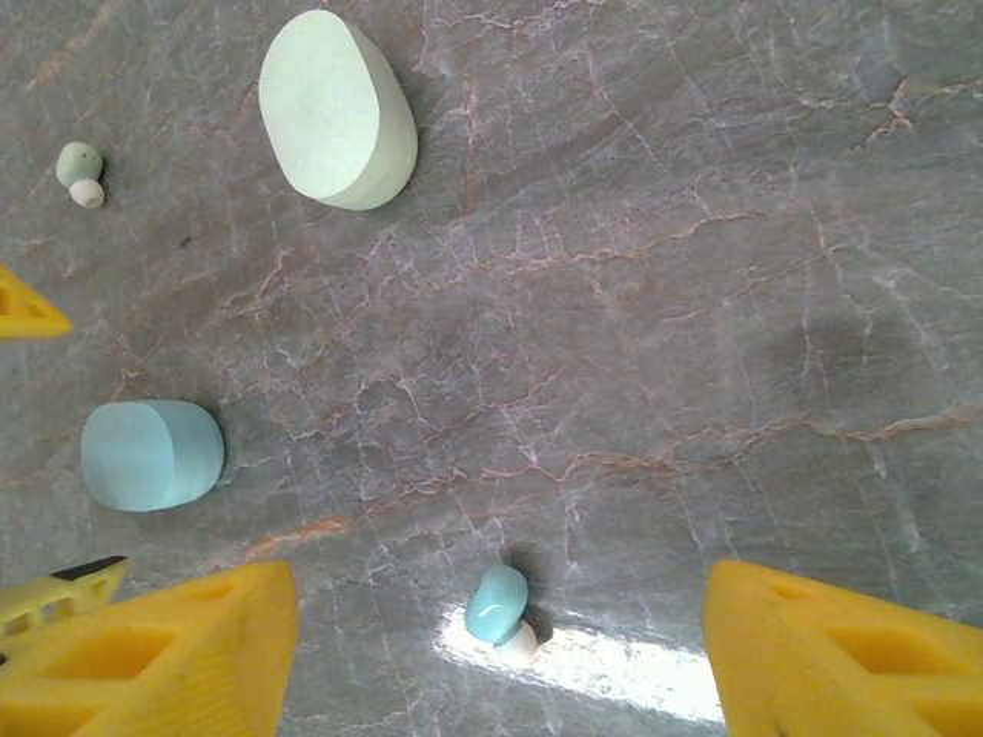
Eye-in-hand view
On the wrist cam picture, the pale mint oval case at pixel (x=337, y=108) is away from where the fingers aim, vertically, by 6.3 centimetres up.
To line the gripper up with the mint earbud at pixel (x=76, y=166), it should move 18.3 centimetres left and 3.7 centimetres up.
In the wrist camera view, aligning the jaws with the tiny blue earbud at pixel (x=498, y=608) takes a move of 0.0 centimetres left and 5.5 centimetres down.
To line the gripper up with the pale mint oval case, it needs to move 4.6 centimetres left.
The gripper's remaining advance to be level with the tiny blue earbud at pixel (x=498, y=608) is 4.6 centimetres.
The distance between the lens and the mint earbud at pixel (x=76, y=166) is 25.8 centimetres.
The forward offset of the pale mint oval case from the gripper's fingertips along the gripper's axis is 11.6 centimetres.
